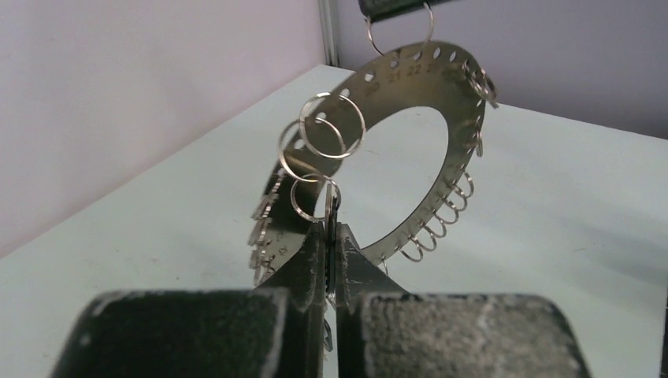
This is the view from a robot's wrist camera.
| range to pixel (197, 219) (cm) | 48.6 |
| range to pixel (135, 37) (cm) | 50.8 |
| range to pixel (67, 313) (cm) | 39.2 |
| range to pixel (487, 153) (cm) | 53.1 |
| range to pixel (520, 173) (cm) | 49.0 |
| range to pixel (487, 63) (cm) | 65.8 |
